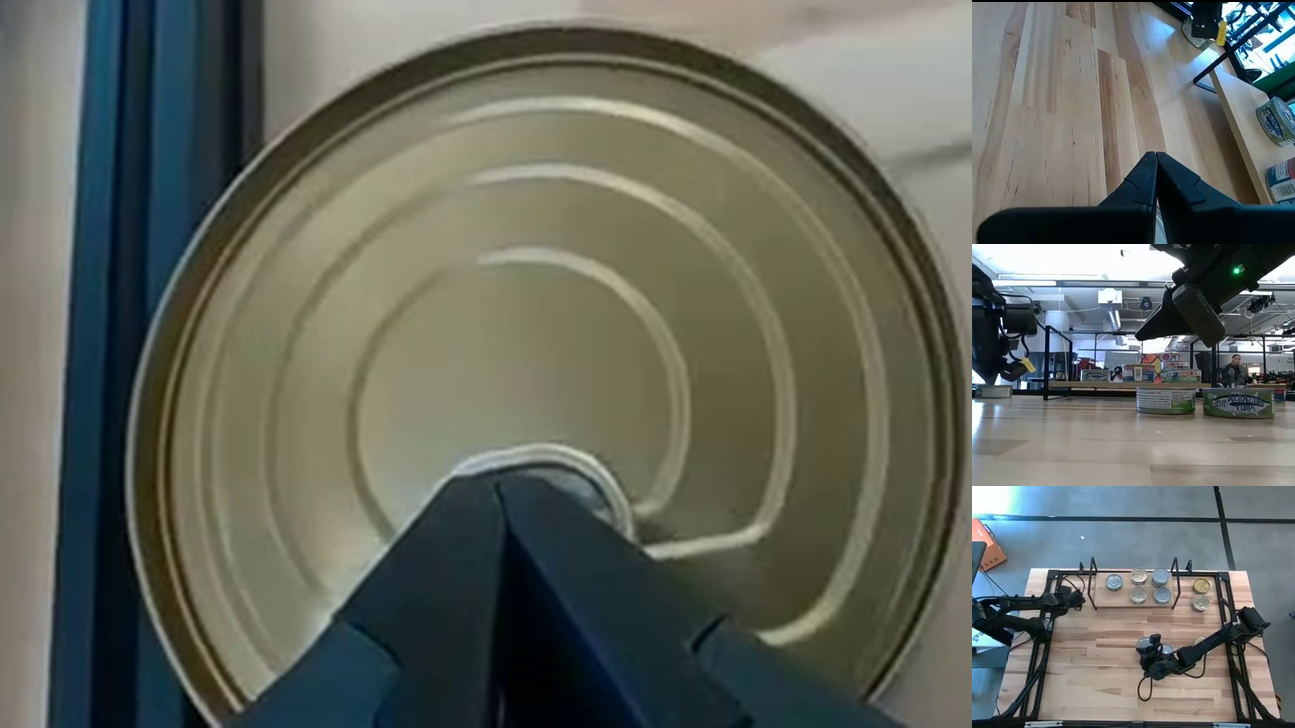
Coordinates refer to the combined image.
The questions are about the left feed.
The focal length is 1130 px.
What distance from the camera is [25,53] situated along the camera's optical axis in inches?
7.13

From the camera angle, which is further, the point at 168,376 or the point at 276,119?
the point at 276,119

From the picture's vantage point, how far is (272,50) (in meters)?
0.169

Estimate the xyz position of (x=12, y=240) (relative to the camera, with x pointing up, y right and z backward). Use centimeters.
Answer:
(1.9, -7.5, -17.2)

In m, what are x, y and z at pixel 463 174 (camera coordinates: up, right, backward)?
(0.020, -0.003, -0.119)

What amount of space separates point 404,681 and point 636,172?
0.217 feet

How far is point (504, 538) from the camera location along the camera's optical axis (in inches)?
3.56

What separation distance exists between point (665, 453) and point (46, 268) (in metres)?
0.105

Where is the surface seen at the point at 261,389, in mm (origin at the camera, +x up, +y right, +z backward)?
(-3, -24, -117)

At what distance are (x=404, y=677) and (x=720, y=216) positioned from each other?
64mm

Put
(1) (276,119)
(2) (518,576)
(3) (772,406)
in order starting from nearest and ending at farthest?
1. (2) (518,576)
2. (3) (772,406)
3. (1) (276,119)

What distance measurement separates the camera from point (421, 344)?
0.385 feet

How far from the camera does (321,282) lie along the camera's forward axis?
119 millimetres

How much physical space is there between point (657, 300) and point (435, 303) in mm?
23

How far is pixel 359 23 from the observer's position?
6.49 inches

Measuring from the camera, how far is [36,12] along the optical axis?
0.183 m

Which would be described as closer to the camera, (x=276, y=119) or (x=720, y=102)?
(x=720, y=102)

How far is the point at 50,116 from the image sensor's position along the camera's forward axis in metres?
0.176

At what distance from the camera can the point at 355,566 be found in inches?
4.44

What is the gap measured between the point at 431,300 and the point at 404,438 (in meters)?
0.015

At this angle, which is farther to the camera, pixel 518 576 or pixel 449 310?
pixel 449 310

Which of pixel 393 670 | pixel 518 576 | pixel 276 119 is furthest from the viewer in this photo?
pixel 276 119

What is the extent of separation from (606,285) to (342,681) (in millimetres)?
60
